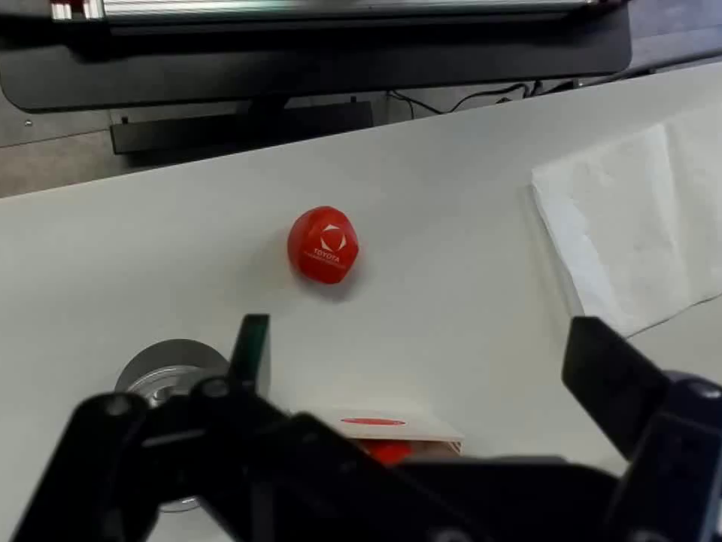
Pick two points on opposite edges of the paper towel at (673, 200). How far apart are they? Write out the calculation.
Real size ≈ 18.2 cm
Opposite edges: (643, 130), (714, 296)
Apparent size = √((714 − 643)² + (296 − 130)²) = 181 px
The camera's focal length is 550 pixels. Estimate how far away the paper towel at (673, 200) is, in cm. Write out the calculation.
Depth = focal length × real size / apparent size = 550 × 18.2 / 181 = 55.3 cm
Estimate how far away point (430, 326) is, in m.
0.486
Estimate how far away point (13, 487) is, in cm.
41.0
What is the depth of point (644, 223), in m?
0.531
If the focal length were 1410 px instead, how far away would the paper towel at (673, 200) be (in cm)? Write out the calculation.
Depth = focal length × real size / apparent size = 1410 × 18.2 / 181 = 141.8 cm
